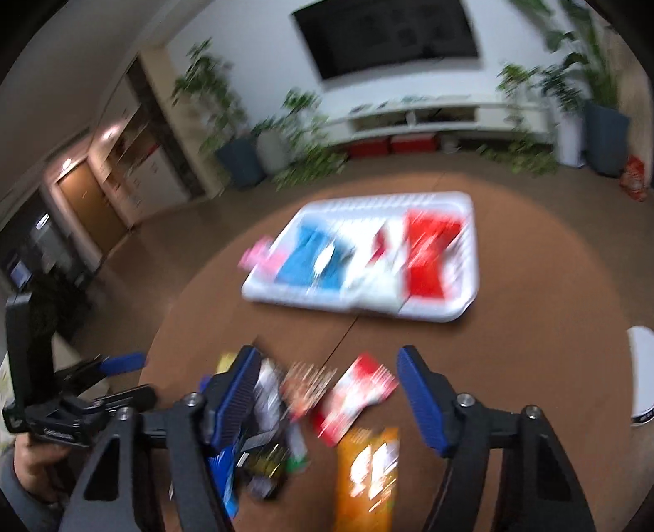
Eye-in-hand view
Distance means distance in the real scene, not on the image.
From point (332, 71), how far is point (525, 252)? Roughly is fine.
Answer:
About 230cm.
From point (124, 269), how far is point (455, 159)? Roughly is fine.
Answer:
About 367cm.
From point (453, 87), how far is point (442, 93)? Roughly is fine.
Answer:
About 12cm.
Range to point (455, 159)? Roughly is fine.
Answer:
Looks like 163cm.
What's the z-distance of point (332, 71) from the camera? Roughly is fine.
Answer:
Point (332, 71) sits about 177cm away.
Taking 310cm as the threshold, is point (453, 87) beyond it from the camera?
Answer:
No.
